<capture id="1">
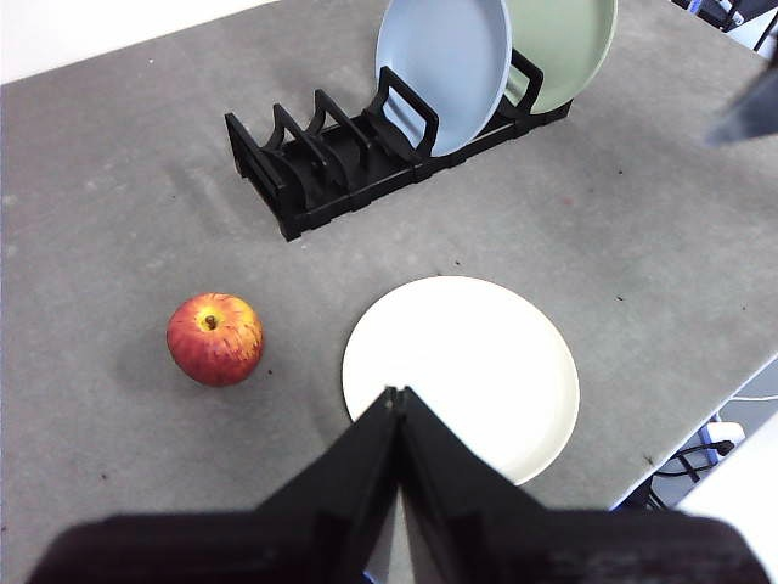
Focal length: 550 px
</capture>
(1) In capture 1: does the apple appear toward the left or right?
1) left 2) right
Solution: 1) left
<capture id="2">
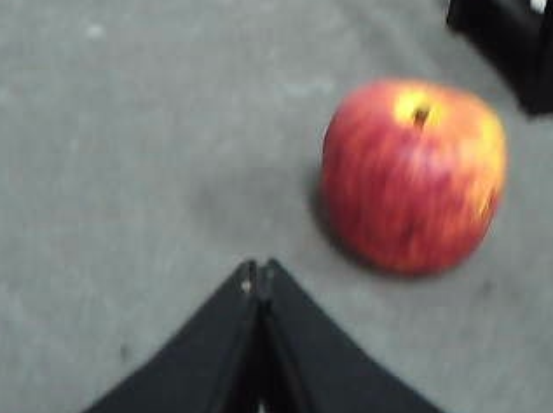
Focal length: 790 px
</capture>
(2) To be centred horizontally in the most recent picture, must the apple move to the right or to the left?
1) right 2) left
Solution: 2) left
